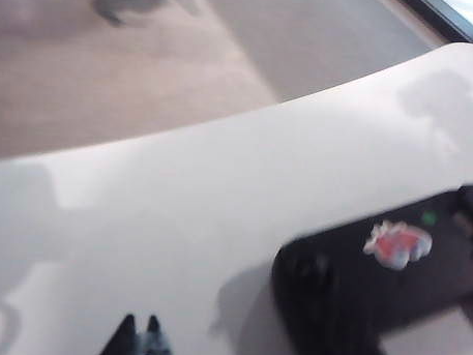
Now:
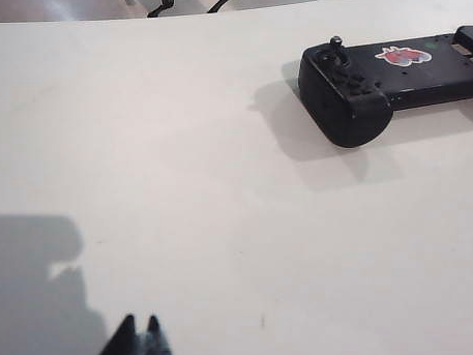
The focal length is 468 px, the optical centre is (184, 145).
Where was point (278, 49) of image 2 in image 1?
[244, 200]
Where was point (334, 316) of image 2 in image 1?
out of view
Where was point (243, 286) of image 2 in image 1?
out of view
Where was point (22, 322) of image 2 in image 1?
out of view
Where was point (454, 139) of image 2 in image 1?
out of view
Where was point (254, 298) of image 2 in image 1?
out of view
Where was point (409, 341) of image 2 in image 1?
out of view
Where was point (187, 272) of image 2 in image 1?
out of view
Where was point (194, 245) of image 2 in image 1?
out of view
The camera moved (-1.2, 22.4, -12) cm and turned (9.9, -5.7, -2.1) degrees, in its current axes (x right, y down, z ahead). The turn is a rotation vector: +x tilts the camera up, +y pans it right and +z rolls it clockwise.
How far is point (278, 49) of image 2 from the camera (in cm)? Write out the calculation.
Same point in image 1: (244, 200)
Lens distortion: small
Corrected for the turn = (244, 200) rotated by (-9.9, 5.7, 2.1) degrees = (292, 290)
Shift in y = 290 - 49 = 241 px
Pixels from centre = 290 - 145 = 145 px
Depth = (focal length × move down - pixels from centre × move ahead) / shift = (468 × 22.4 - 145 × (-12)) / 241 = (10483.2 - (-1740)) / 241 = 12223.2 / 241 = 50.7 cm
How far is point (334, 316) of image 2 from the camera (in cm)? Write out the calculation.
Same point in image 1: out of view, so can't triangulate
Depth ≈ 27.9 cm
